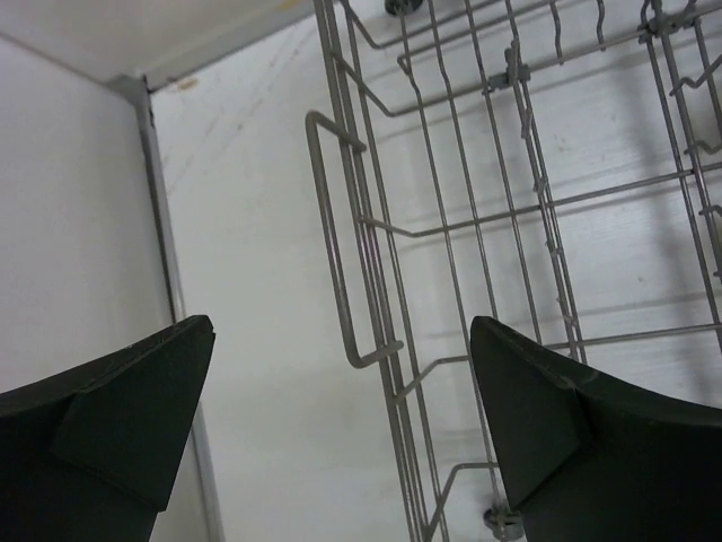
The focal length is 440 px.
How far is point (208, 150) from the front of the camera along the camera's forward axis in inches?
19.63

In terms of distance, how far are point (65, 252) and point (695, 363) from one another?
1.964 ft

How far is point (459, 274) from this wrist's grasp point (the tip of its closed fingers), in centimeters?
26.6

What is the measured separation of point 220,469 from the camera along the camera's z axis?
1.597 ft

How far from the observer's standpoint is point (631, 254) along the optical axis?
1.139ft

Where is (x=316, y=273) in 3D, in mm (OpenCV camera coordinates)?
(-47, -3, 448)

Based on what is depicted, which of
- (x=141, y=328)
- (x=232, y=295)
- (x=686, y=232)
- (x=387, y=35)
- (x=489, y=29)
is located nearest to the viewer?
(x=686, y=232)

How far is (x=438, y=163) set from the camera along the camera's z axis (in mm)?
406

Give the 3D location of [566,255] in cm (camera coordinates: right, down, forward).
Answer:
(17.0, -1.8, 36.6)

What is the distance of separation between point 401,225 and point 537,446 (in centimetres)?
33.5

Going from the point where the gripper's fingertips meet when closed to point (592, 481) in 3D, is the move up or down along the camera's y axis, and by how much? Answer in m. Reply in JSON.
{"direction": "down", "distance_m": 0.018}

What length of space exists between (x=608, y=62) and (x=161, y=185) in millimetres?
477

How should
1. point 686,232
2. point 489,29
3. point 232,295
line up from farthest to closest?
1. point 232,295
2. point 489,29
3. point 686,232

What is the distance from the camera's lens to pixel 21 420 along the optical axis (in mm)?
65

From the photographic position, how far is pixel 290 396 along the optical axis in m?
0.456

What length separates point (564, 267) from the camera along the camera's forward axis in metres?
0.363

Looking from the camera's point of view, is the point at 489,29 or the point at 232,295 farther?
the point at 232,295

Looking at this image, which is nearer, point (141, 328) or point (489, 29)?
point (489, 29)

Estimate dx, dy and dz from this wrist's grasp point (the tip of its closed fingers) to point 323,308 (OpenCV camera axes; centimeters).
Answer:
(-3.4, 1.6, 29.5)

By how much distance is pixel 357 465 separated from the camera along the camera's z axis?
430 millimetres

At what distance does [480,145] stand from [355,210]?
186mm

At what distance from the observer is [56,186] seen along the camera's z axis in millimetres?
480

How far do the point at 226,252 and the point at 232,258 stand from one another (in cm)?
1.1

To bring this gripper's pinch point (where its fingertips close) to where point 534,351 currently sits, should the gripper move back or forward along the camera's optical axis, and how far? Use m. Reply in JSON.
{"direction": "back", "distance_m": 0.042}

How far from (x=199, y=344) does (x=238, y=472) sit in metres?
0.402

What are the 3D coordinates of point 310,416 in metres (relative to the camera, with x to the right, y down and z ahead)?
(-0.053, 0.141, 0.448)
